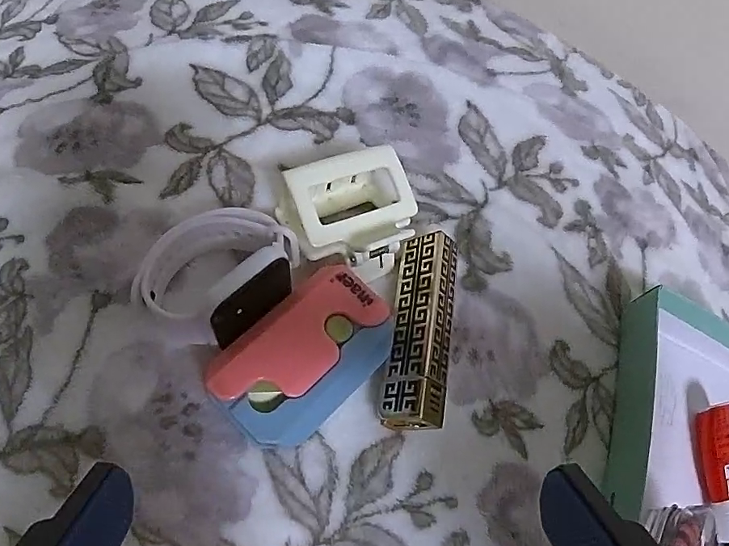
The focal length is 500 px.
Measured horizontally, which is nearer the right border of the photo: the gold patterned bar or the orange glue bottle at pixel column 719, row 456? the orange glue bottle
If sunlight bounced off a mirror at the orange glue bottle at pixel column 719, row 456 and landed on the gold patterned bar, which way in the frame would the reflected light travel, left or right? left
